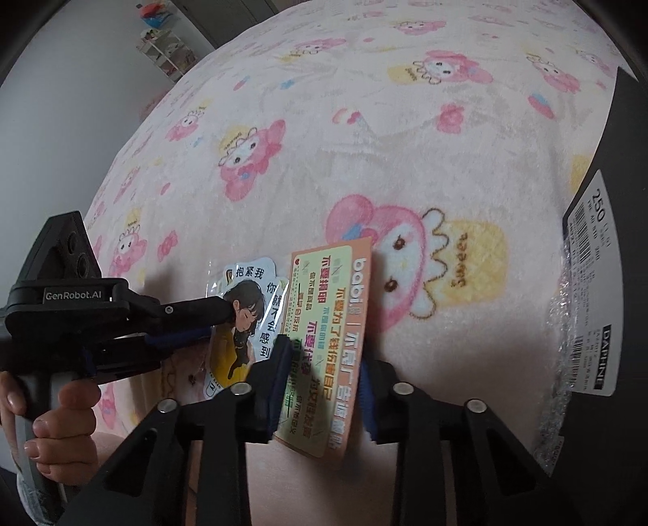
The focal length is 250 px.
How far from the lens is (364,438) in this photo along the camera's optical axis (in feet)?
0.315

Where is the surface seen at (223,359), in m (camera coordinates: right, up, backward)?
(-0.060, -0.051, -0.141)

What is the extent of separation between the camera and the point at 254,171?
18.4 cm

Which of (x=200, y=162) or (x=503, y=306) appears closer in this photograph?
(x=503, y=306)

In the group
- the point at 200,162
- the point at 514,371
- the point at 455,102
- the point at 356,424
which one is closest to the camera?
the point at 514,371

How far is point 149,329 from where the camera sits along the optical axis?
0.369 ft

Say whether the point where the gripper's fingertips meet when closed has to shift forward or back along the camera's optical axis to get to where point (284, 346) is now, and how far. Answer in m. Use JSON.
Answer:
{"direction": "back", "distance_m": 0.022}

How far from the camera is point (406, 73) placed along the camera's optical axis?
159 millimetres

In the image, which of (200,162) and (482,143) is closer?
(482,143)

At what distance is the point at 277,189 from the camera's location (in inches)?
6.51

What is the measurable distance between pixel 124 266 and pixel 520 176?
0.370 meters

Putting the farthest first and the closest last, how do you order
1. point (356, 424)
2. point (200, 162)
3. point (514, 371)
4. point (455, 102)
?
point (200, 162) > point (455, 102) > point (356, 424) > point (514, 371)

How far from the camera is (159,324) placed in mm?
115

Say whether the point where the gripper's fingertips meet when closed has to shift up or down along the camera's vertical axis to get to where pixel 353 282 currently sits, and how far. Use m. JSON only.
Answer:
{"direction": "up", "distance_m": 0.034}

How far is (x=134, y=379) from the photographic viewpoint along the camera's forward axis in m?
0.169

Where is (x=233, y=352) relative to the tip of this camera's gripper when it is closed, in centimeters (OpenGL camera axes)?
(-5.4, -0.9, -1.0)

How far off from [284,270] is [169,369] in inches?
4.80

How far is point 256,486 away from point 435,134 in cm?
24.5

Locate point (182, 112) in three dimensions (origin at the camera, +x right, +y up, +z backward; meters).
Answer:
(-0.269, 0.318, -0.351)

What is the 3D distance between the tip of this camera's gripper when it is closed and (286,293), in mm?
34

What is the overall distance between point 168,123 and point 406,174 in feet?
1.641

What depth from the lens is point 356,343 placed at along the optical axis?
9.9 cm

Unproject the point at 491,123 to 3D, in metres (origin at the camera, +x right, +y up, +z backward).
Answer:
(0.115, 0.103, -0.114)

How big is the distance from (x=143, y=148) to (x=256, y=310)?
52.0cm

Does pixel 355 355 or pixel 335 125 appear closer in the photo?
pixel 355 355

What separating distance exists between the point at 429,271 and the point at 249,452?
140 millimetres

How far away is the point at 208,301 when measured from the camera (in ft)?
0.464
